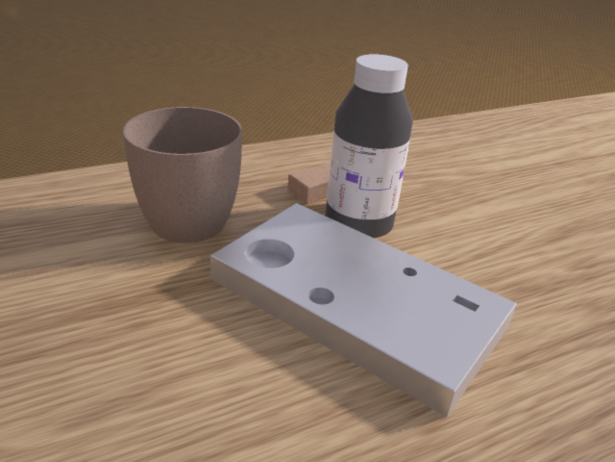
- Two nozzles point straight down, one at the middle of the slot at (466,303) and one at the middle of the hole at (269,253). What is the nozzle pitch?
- 11 cm.
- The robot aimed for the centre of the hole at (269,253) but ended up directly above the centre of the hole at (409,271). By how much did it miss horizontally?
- 8 cm.
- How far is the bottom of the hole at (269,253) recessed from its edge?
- 1 cm.
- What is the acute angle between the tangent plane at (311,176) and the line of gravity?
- 90°.
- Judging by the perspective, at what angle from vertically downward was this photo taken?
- 57°.
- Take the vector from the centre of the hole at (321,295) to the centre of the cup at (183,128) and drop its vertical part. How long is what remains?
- 12 cm.
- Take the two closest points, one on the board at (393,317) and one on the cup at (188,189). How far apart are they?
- 2 cm.
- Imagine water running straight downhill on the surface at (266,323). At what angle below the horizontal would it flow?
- 0°.
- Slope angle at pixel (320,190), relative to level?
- 89°.
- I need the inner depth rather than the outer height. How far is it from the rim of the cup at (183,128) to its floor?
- 6 cm.
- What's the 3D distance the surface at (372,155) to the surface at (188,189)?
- 11 cm.
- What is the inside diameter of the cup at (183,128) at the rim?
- 7 cm.
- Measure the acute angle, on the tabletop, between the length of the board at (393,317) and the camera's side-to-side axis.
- 37°.
